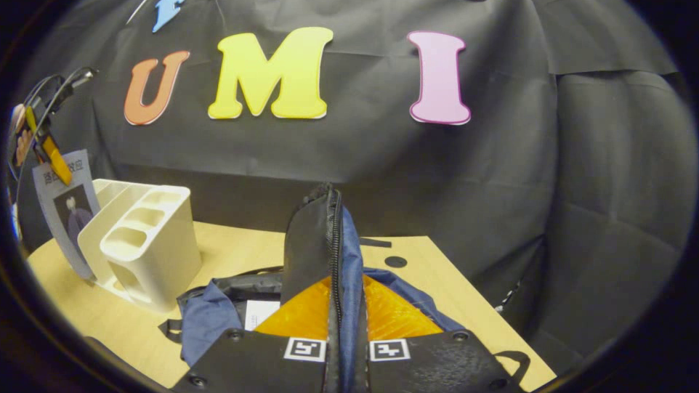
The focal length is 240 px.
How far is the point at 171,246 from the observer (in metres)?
0.307

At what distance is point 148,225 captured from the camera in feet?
1.085

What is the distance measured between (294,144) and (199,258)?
1.287 ft

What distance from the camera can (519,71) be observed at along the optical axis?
0.483 meters

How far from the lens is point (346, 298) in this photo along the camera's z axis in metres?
0.106

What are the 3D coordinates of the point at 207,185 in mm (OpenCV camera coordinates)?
(-423, -36, 623)

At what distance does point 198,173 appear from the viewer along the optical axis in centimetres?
61.2

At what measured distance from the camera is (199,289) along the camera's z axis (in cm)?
32.5

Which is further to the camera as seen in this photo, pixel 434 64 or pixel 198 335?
pixel 434 64

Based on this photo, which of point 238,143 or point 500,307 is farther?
point 500,307

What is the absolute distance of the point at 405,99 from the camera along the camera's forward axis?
1.770 ft

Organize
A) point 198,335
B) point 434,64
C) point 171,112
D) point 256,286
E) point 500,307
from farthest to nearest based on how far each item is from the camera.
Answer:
point 500,307 > point 171,112 > point 434,64 > point 256,286 > point 198,335

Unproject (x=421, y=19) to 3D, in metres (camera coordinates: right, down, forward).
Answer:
(0.214, -0.575, 0.484)

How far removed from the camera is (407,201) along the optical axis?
2.094 feet

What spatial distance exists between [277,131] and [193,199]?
1.214ft

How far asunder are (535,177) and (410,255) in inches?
18.63

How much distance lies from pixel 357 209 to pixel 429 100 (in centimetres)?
37.6
